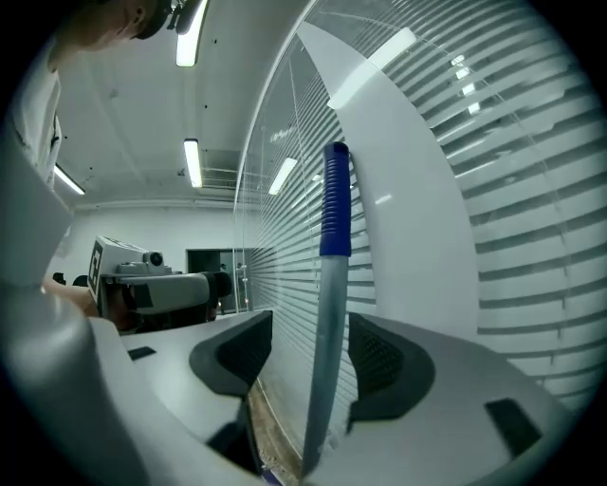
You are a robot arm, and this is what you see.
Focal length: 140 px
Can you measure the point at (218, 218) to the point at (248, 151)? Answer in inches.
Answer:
Close to 118 inches.
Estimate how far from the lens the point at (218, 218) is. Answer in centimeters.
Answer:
365 centimeters.
